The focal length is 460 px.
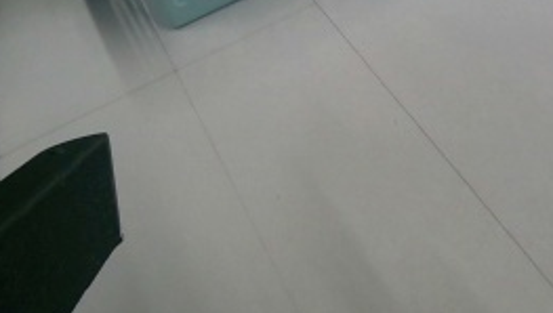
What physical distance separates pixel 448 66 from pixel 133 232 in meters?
0.178

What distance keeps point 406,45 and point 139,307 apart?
185 millimetres

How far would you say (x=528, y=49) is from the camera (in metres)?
0.230

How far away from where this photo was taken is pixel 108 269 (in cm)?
21.3

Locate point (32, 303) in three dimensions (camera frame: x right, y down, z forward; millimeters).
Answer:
(-34, 21, 67)

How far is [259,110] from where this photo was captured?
239 mm

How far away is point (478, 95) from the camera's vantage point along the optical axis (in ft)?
0.730

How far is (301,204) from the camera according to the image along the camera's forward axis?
8.30 inches

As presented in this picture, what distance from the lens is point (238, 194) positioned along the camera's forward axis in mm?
219

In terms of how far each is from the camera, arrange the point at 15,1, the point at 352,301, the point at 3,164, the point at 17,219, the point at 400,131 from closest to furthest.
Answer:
1. the point at 17,219
2. the point at 352,301
3. the point at 400,131
4. the point at 3,164
5. the point at 15,1

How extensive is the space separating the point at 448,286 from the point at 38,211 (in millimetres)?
162

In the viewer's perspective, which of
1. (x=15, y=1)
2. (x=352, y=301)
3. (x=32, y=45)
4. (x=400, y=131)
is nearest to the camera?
(x=352, y=301)

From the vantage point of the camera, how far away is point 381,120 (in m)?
0.224

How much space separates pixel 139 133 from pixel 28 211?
184 millimetres

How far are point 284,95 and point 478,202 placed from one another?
107 mm

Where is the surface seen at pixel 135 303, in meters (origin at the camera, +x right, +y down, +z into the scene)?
(-0.060, 0.063, 0.204)

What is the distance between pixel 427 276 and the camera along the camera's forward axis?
0.187m

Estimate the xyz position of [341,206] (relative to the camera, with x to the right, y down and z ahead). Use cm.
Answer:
(3.0, 2.2, 20.7)

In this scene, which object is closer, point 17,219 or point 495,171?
point 17,219

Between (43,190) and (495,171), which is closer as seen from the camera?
(43,190)

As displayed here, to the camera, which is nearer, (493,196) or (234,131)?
(493,196)

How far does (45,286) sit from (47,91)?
0.758 ft

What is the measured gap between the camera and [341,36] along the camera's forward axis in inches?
9.96
